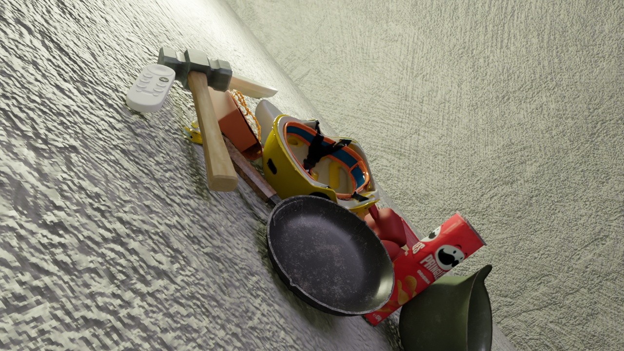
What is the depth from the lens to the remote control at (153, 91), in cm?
61.0
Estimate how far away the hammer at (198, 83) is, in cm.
66.2
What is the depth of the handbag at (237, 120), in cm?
83.1
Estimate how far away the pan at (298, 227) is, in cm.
65.4
